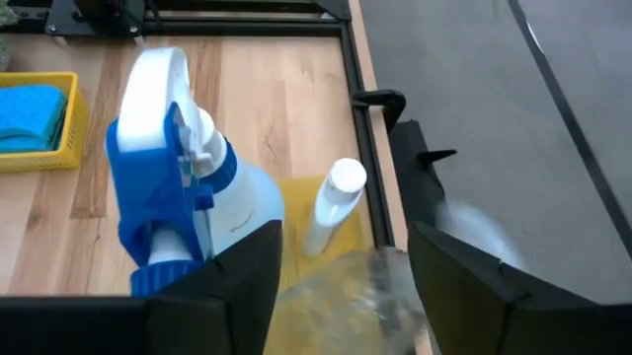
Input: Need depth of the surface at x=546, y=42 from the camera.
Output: 71.1 inches.
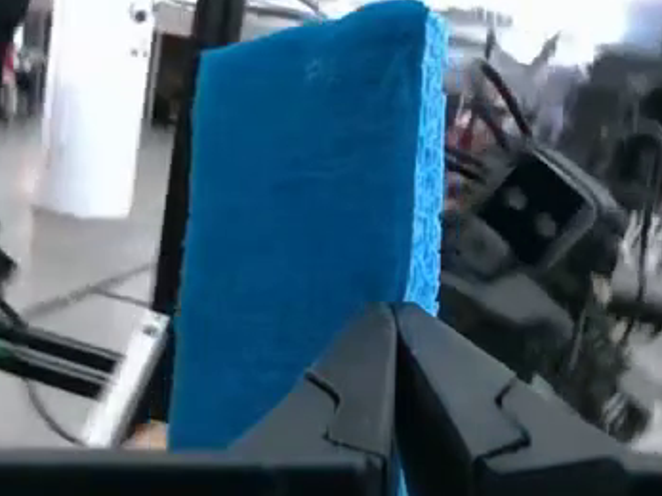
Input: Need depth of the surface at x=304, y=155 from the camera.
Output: 4.4 inches.
